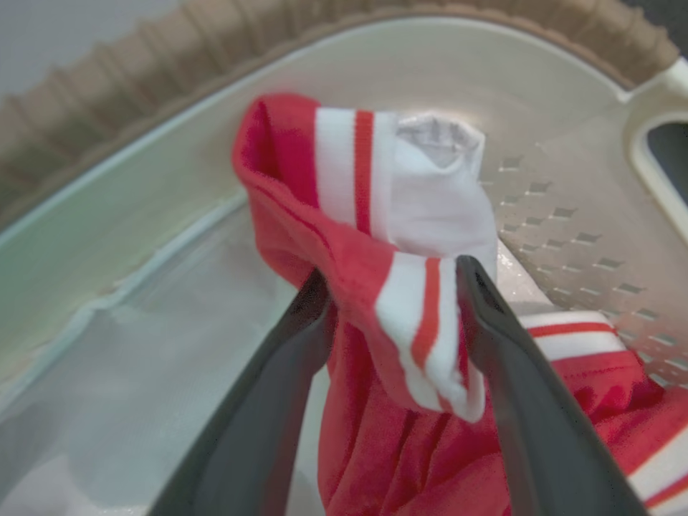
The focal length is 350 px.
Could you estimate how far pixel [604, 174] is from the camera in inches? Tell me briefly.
Close to 3.7 inches.
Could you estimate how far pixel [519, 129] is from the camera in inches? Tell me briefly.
Close to 4.1 inches.
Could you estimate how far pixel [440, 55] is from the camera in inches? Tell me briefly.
Close to 3.7 inches.
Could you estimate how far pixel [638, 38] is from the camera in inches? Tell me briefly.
Close to 2.6 inches.
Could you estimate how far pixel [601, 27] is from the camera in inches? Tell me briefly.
Close to 2.8 inches.
